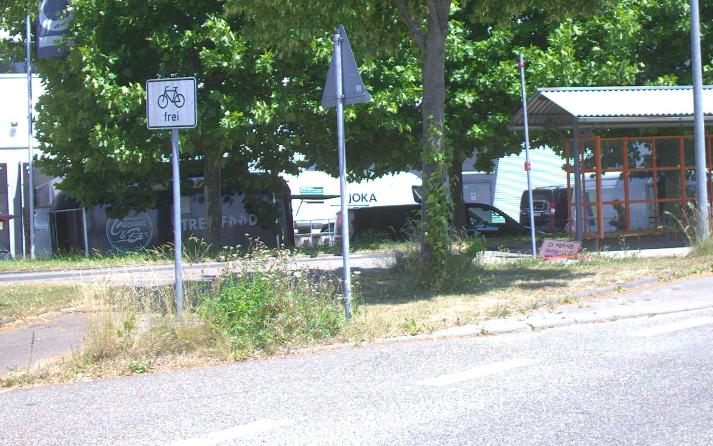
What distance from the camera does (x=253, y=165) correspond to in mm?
30759

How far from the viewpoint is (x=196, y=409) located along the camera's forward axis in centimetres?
986

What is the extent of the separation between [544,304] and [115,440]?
711 centimetres

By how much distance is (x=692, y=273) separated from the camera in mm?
18850

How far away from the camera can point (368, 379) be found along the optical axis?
10913 millimetres

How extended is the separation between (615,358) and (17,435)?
4.85m

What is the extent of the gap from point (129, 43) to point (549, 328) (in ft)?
48.2

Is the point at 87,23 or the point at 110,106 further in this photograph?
the point at 110,106

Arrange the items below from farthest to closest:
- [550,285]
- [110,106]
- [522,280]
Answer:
[110,106] > [522,280] > [550,285]

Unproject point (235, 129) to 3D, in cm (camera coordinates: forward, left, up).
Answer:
(2465, 201, 154)

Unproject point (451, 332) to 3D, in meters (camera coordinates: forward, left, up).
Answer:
(13.10, -0.84, -0.96)

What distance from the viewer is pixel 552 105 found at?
25561 mm

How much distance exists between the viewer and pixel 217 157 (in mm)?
31010

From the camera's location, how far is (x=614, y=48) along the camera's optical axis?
26.8m

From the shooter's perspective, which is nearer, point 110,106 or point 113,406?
point 113,406

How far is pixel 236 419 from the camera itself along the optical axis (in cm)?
950

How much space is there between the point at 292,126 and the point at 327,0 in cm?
1021

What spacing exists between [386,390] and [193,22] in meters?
17.1

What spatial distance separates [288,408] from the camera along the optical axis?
9681mm

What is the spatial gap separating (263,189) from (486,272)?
35.8ft

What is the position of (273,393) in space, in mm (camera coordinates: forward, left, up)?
(10423, 583, -1192)

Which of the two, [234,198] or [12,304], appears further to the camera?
[234,198]

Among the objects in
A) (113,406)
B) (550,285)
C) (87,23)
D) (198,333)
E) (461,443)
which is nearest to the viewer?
(461,443)
